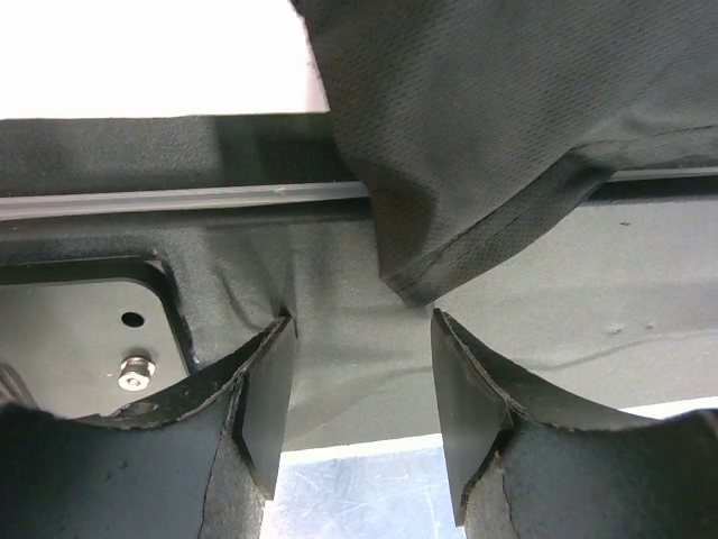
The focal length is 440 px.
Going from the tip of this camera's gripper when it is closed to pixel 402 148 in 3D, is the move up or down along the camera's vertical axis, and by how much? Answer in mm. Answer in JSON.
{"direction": "up", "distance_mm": 49}

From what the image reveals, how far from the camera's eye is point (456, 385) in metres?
0.11

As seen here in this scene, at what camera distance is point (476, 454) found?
0.294 ft

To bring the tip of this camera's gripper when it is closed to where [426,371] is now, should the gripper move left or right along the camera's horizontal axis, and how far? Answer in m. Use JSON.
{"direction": "right", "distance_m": 0.026}

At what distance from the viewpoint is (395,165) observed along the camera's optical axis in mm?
113

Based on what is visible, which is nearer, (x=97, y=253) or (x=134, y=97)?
(x=134, y=97)

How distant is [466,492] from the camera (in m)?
0.10

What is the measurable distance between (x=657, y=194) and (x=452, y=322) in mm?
80

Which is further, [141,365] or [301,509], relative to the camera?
[301,509]

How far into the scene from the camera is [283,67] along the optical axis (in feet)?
0.34

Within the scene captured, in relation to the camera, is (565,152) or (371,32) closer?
(371,32)

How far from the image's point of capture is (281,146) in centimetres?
11.5

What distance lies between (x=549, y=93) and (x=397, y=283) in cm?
6.9

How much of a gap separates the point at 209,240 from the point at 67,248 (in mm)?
38

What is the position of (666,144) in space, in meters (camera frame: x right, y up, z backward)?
(0.092, 0.038, -0.132)

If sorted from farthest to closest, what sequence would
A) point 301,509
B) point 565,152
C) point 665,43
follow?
1. point 301,509
2. point 565,152
3. point 665,43

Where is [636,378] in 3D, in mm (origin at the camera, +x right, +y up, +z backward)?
(126, -50, -202)

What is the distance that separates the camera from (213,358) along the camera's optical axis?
6.06 inches

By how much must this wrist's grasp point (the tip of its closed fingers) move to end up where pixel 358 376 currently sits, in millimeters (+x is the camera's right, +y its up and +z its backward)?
(-1, -22, -22)

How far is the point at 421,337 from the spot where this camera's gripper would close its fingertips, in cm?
2.7

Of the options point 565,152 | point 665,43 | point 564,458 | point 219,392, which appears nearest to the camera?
point 564,458

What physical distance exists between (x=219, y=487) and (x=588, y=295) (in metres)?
0.14

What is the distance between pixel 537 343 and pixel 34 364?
17.5 centimetres

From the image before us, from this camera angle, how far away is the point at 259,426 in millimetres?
101

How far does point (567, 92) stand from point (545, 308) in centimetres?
8.4

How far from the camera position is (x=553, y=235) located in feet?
0.47

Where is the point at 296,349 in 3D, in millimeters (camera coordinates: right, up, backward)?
(-25, -28, -157)
